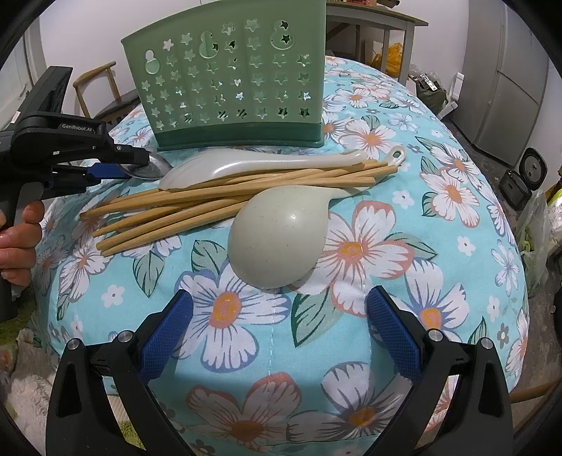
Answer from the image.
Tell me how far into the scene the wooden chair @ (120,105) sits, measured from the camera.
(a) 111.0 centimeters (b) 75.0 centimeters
(b) 75.0 centimeters
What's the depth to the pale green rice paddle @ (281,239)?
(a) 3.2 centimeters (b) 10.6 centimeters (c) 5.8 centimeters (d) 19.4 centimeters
(b) 10.6 centimeters
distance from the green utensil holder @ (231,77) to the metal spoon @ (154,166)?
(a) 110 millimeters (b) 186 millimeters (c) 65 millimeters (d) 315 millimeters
(a) 110 millimeters
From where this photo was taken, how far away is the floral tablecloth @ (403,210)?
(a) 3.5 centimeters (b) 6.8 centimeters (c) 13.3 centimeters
(c) 13.3 centimeters
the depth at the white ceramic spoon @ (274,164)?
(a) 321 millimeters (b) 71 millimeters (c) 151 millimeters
(c) 151 millimeters
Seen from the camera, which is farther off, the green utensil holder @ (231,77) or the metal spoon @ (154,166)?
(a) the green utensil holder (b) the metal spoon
(b) the metal spoon
